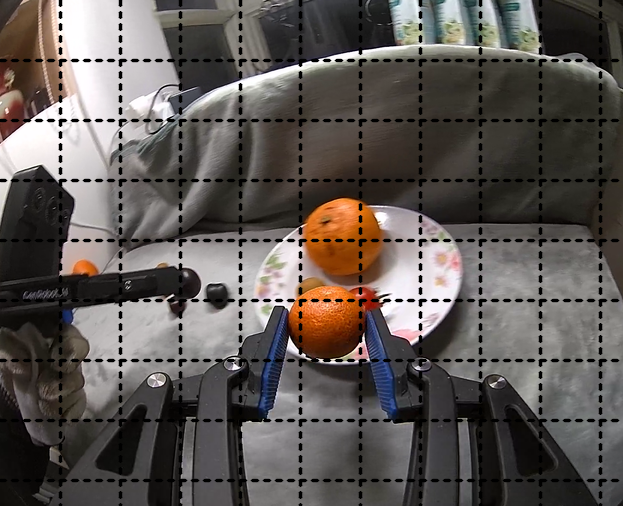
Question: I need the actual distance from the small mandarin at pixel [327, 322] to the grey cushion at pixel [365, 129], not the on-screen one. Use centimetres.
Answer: 20.0 centimeters

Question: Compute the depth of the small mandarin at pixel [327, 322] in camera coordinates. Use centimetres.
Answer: 10.8 centimeters

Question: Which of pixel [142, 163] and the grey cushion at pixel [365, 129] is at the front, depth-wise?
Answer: the grey cushion at pixel [365, 129]

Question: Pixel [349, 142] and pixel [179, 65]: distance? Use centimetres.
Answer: 81.5 centimeters

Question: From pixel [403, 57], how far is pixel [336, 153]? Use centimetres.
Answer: 12.2 centimeters

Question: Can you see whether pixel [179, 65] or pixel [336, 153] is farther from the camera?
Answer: pixel [179, 65]

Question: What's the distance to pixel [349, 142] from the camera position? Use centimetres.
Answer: 24.5 centimeters

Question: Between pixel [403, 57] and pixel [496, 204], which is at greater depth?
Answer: pixel [496, 204]

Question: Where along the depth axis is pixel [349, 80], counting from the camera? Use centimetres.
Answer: 20.6 centimeters

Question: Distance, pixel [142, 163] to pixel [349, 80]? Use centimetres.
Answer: 34.2 centimeters

